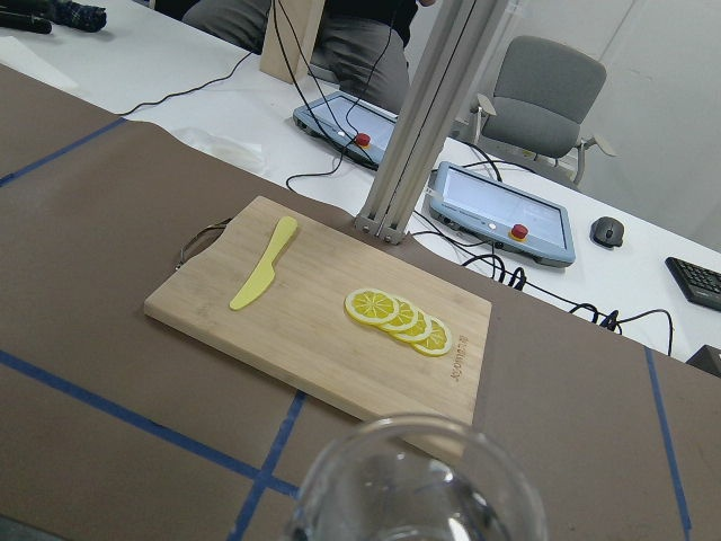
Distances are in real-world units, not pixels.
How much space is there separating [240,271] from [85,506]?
0.263m

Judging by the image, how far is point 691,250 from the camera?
4.161 feet

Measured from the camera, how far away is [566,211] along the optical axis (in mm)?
1140

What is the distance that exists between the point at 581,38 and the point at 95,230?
2.265 meters

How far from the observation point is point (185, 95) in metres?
1.079

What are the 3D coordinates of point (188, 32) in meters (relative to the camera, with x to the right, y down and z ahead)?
(-0.444, -0.606, 1.333)

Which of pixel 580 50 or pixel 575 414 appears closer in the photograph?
pixel 575 414

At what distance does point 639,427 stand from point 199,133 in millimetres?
794

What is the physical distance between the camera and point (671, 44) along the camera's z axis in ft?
7.040

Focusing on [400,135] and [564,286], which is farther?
[564,286]

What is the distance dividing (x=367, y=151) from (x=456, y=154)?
0.910 ft

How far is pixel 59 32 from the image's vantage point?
3.656ft

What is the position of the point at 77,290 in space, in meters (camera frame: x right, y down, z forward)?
(-0.271, 0.020, 0.495)

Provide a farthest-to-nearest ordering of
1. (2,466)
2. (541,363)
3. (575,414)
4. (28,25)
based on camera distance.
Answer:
(28,25) > (541,363) > (575,414) > (2,466)

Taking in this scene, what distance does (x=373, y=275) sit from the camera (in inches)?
24.45

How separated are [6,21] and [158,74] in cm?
30.1

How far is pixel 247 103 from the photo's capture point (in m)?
1.134

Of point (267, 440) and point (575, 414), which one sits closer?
point (267, 440)

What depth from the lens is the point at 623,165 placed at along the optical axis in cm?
245.9

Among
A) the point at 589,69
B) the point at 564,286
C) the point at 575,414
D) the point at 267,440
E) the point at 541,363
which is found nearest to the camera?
the point at 267,440

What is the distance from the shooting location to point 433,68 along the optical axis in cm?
56.5

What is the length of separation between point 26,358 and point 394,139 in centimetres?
43.5

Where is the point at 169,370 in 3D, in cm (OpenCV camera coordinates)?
(-17.0, 9.0, 46.1)
